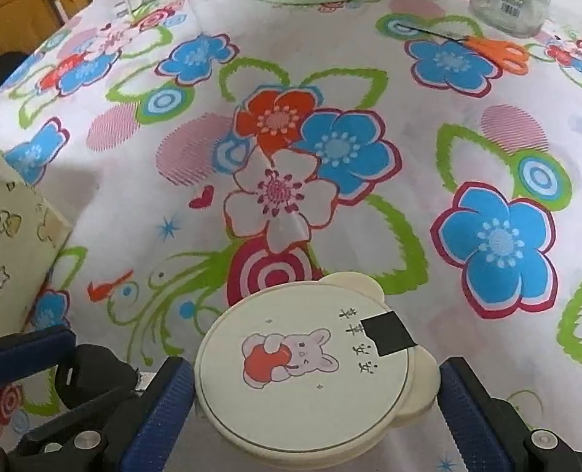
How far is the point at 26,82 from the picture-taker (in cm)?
35.8

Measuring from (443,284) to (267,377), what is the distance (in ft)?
0.360

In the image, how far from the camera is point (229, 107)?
0.264 metres

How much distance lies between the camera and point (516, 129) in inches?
9.05

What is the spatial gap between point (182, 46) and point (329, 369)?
0.330m

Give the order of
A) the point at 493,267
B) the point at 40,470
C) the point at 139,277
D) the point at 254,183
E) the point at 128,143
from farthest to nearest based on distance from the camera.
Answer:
the point at 128,143, the point at 254,183, the point at 139,277, the point at 493,267, the point at 40,470

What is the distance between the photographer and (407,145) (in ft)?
0.750

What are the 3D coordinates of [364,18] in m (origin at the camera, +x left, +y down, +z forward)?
(-0.066, -0.212, 0.318)

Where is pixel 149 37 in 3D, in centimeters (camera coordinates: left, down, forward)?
(15.4, -21.6, 34.8)

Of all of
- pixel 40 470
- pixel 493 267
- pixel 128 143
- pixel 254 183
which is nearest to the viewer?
pixel 40 470

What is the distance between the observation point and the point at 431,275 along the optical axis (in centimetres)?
18.4

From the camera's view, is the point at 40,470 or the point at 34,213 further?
the point at 34,213

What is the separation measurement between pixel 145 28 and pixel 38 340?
0.371m

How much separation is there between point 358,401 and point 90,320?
16.2 cm

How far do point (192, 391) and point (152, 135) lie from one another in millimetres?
206

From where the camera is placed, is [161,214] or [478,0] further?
[478,0]

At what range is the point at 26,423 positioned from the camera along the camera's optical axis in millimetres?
161

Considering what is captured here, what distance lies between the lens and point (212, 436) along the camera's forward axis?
156 millimetres

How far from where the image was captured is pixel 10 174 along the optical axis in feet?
0.544

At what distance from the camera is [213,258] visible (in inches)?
7.97

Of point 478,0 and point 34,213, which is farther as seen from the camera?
point 478,0

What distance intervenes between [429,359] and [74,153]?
0.949 ft

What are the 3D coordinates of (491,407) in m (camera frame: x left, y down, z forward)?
(-0.050, 0.043, 0.079)
